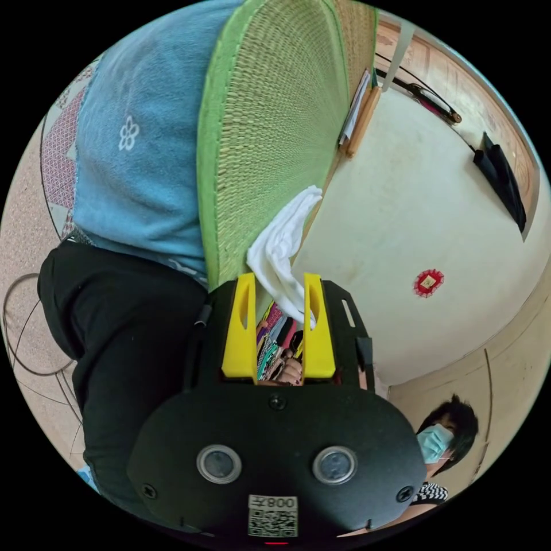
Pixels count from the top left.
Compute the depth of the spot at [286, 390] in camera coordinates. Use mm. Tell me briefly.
50 mm, roughly.
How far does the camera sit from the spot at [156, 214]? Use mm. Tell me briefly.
95 mm, roughly.
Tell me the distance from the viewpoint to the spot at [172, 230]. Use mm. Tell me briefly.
Maybe 106 mm.
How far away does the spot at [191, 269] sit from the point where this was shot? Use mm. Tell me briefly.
Depth: 153 mm.
